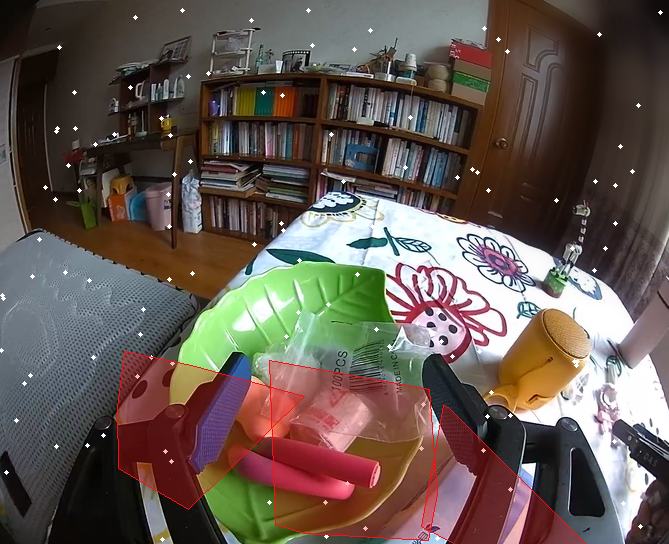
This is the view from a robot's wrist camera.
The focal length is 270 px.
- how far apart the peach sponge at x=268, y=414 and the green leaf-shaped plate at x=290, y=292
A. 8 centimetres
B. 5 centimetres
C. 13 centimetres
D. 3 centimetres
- C
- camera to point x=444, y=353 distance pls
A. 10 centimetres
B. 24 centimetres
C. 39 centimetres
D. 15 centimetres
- B
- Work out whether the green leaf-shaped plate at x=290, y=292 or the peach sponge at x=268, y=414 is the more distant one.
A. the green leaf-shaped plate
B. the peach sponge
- A
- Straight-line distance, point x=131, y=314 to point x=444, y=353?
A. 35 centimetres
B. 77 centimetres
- B
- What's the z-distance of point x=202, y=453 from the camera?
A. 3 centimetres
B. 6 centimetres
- B
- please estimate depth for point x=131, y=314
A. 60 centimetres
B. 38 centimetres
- A
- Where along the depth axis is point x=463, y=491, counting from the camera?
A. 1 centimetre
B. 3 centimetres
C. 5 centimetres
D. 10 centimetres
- D
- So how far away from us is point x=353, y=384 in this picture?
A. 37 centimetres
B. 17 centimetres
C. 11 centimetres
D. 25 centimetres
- B
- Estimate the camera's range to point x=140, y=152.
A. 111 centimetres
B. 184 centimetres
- B
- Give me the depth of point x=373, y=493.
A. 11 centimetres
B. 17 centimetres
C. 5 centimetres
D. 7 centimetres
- A
